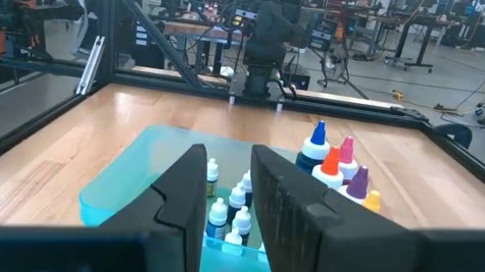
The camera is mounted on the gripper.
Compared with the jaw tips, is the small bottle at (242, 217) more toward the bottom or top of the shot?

The small bottle at (242, 217) is closer to the bottom edge than the jaw tips.

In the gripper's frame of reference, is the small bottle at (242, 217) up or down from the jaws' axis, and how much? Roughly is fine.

Go 11 centimeters down.

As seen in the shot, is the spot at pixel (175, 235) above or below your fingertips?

In the shot, the spot at pixel (175, 235) is below the fingertips.

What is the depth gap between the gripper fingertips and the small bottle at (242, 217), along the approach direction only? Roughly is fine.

About 12 centimeters, forward only.

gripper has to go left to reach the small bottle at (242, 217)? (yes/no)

No.

